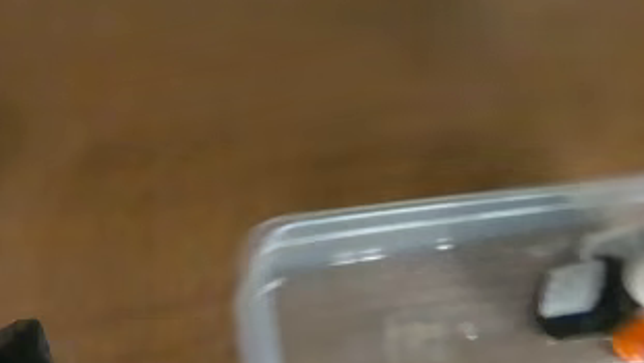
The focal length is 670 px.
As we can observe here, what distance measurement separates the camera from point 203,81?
44.5 cm

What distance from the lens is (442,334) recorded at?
0.44 metres

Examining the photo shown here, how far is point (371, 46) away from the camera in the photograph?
1.614ft

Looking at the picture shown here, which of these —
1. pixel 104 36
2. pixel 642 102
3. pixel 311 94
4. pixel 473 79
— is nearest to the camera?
pixel 104 36

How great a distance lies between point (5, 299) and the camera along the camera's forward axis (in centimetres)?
37.4

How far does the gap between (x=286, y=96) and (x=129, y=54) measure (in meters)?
0.10

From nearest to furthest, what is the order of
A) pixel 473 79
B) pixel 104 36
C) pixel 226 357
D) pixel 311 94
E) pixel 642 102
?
pixel 226 357 < pixel 104 36 < pixel 311 94 < pixel 473 79 < pixel 642 102

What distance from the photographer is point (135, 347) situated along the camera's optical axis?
0.39m

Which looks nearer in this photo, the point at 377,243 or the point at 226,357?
the point at 226,357

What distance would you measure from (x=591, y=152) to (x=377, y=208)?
0.852ft

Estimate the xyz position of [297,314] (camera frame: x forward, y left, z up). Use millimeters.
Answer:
(416, 14, -79)

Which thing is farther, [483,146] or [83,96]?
[483,146]

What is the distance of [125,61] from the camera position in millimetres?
433

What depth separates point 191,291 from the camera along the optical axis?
1.320 ft

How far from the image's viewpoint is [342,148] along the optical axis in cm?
45.9

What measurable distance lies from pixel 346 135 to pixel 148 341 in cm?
17.9

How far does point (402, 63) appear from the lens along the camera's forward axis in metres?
0.49

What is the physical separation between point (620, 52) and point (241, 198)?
0.36 meters

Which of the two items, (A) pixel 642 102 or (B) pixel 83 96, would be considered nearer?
(B) pixel 83 96

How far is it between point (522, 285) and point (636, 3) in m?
0.31

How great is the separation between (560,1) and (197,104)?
333 mm

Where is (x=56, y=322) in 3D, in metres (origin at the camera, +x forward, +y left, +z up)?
(0.378, 0.139, -0.074)

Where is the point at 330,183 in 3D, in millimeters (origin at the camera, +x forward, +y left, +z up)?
(448, -6, -1)
